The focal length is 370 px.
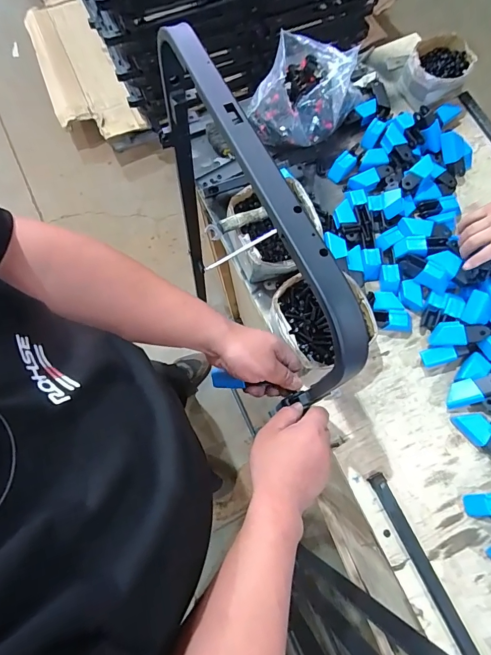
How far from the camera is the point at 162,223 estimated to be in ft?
5.39

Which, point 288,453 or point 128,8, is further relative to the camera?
point 128,8

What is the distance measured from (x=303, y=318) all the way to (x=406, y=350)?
20.2 cm

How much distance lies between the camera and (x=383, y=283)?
0.67 m

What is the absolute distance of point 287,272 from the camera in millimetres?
642

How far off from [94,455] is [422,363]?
0.54 metres

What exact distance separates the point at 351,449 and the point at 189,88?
0.61 metres

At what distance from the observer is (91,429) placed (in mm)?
277

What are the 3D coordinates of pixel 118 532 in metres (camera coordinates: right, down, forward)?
(-0.084, 0.135, 0.254)

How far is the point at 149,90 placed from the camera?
1494 mm

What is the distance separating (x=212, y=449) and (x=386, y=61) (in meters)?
1.21

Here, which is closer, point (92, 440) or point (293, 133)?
point (92, 440)

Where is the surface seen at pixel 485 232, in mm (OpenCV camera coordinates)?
(377, -150, 573)

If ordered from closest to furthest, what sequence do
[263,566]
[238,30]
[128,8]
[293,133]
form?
[263,566] → [293,133] → [128,8] → [238,30]

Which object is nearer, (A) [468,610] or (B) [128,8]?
(A) [468,610]

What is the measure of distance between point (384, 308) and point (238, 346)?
323 millimetres

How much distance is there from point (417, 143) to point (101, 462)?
0.78m

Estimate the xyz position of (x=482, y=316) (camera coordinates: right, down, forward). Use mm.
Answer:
(396, -19, 612)

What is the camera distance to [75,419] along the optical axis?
0.888 ft

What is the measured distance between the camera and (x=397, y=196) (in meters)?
0.67

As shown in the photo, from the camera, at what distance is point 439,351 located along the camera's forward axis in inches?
23.97

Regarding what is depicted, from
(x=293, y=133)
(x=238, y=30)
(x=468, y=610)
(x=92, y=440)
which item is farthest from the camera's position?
(x=238, y=30)

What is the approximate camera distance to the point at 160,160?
1760mm
